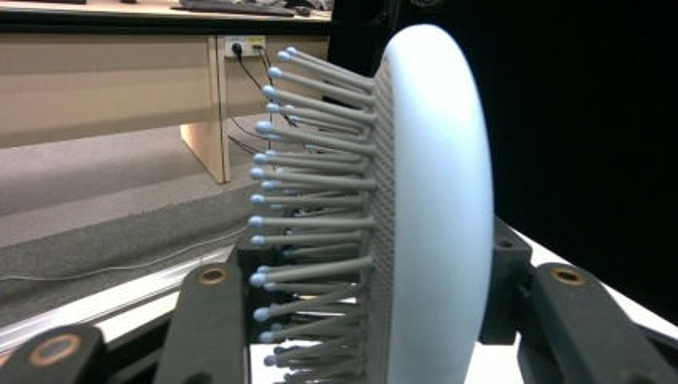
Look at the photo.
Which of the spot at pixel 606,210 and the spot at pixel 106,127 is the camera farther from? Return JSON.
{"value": "spot at pixel 106,127"}
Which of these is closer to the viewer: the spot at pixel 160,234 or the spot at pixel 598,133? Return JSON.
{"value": "spot at pixel 598,133"}
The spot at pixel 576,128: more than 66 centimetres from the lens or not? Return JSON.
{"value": true}
